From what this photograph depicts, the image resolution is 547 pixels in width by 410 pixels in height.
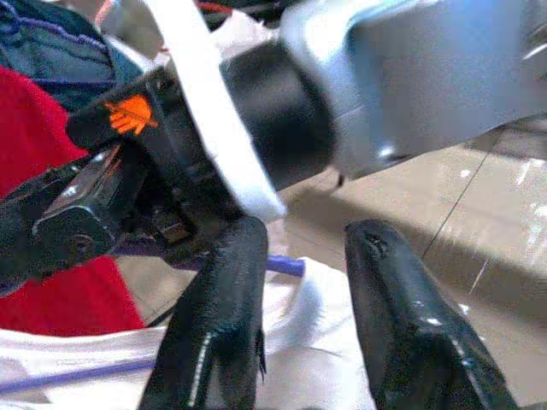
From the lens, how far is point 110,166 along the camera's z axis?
0.348 feet

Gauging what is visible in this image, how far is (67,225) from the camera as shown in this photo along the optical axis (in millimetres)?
97

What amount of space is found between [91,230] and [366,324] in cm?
7.8

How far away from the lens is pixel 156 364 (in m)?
0.06

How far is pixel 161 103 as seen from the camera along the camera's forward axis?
10.5 centimetres

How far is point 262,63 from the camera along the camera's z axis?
105mm

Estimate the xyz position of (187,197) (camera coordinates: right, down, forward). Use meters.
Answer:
(-0.030, -0.002, 0.115)

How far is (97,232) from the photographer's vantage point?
0.323 feet

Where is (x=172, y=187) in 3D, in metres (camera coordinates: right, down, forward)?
(-0.035, -0.006, 0.114)

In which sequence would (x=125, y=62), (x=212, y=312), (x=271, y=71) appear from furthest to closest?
(x=125, y=62) → (x=271, y=71) → (x=212, y=312)

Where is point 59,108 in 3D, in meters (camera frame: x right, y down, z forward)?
(-0.271, -0.120, 0.425)

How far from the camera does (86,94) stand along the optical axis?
552mm

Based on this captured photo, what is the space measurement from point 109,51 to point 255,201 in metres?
0.51

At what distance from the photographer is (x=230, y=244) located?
0.257 feet

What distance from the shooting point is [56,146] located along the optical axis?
1.440 ft

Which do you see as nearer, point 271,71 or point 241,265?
point 241,265

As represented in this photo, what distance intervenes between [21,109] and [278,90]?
1.460 ft

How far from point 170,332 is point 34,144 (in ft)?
1.60

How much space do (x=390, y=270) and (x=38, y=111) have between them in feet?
1.58

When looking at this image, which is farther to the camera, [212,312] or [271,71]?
[271,71]

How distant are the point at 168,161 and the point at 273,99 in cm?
3.8

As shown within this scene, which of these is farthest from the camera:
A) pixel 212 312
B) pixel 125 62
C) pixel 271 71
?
pixel 125 62
